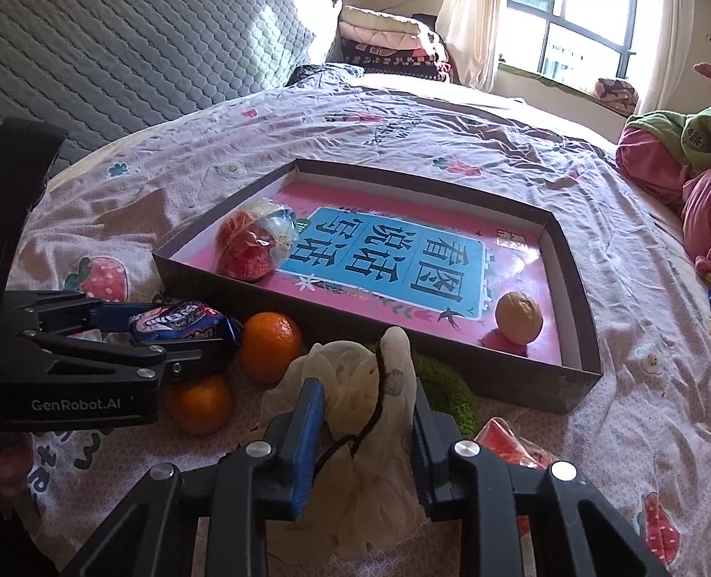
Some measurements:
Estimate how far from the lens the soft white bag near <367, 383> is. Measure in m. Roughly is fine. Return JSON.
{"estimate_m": 0.11}
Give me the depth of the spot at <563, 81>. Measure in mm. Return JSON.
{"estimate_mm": 2297}
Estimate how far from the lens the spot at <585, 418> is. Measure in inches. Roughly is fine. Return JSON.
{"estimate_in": 6}
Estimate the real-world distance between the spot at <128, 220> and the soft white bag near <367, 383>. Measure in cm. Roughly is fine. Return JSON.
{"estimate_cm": 34}
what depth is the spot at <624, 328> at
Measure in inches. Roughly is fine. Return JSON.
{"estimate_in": 8}
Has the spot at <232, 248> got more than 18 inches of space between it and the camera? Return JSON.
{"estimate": false}
